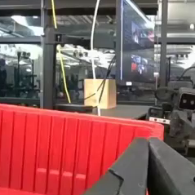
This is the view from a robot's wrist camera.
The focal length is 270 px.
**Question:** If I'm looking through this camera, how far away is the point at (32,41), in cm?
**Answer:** 362.5

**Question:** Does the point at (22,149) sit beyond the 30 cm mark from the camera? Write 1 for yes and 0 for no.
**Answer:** 1

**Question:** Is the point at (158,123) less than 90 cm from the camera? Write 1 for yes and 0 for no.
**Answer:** 1

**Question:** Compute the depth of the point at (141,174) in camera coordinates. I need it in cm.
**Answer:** 6.9

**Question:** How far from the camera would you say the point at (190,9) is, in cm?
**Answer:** 327.8

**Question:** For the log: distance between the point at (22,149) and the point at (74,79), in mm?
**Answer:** 2809

